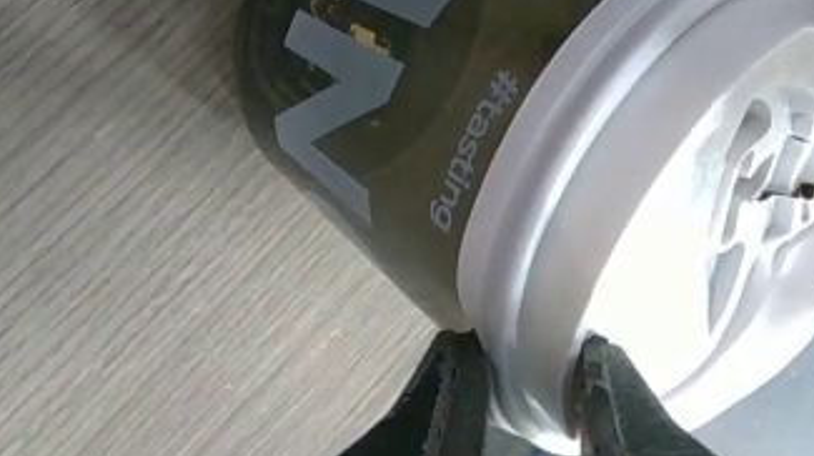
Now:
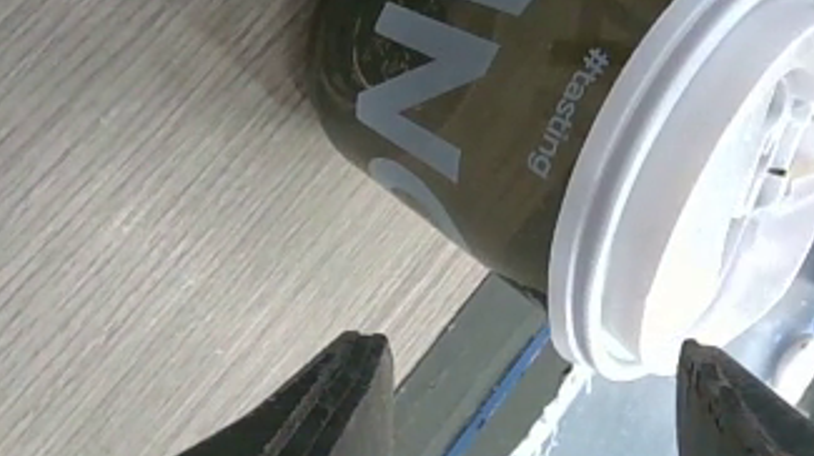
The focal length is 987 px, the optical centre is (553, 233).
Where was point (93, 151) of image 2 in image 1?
[87, 165]
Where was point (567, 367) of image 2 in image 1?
hidden
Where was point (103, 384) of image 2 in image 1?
[100, 414]
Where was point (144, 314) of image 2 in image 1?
[145, 341]
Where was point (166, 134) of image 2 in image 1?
[169, 151]
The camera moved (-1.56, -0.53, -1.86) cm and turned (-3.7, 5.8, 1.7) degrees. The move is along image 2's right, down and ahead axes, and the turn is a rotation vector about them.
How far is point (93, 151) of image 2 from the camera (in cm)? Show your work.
In image 1: (87, 165)
Lens distortion: small
Corrected for the turn = (87, 165) rotated by (3.7, -5.8, -1.7) degrees = (-48, 111)
Disparity in x = -48 - 93 = -141 px
Pixels from centre = -48 - 553 = -601 px
Depth = (focal length × move right - pixels from centre × move ahead) / disparity = (987 × (-1.56) - (-601) × (-1.86)) / (-141) = (-1539.72 - 1117.86) / (-141) = -2657.58 / (-141) = 18.8 cm
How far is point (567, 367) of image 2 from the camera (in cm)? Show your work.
In image 1: hidden, so can't triangulate
Depth by eye ≈ 41.7 cm
